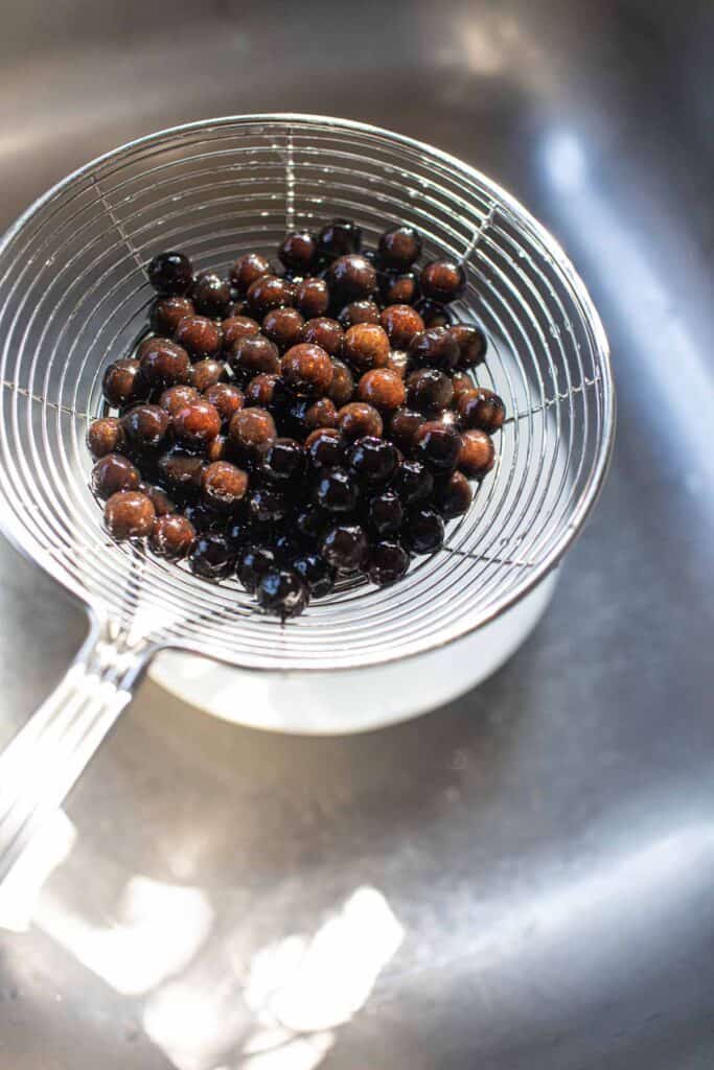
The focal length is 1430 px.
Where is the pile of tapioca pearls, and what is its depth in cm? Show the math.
Position in the image: (297, 415)
Endpoints: (104, 511), (480, 328)
Size in the image = √((480 − 104)² + (511 − 328)²) = 418 px
Actual size ≈ 9.0 cm
Depth = focal length × actual size ÷ size in the image = 1430 × 9.0 ÷ 418 = 30.8 cm
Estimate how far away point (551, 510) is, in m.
0.31
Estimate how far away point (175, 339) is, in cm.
31.9
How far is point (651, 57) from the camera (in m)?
0.38
